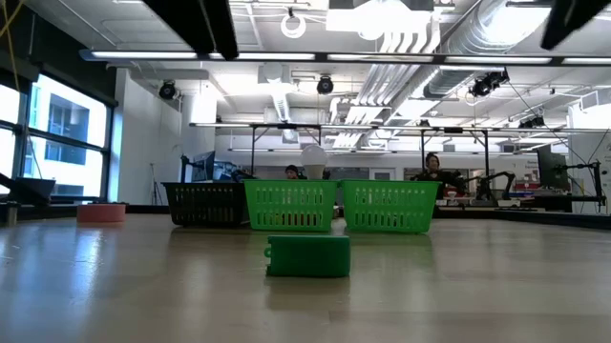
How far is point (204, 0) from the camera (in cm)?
23.0
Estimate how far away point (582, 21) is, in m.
0.236
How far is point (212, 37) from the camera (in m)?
0.175
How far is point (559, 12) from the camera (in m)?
0.279
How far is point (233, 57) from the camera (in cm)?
23.6
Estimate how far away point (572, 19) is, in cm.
23.8
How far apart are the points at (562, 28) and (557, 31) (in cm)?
0.5
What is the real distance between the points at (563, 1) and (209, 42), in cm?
31.4
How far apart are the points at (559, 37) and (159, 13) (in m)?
0.327
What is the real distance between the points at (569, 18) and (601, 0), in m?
0.020
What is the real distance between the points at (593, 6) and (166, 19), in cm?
29.8
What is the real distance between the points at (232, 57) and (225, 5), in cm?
3.7
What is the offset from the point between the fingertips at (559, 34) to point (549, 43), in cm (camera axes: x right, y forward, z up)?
0.6, 1.9, 0.1
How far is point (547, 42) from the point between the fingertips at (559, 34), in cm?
2.0
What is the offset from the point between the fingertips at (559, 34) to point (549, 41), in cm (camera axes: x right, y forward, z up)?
0.6, 1.9, 0.2
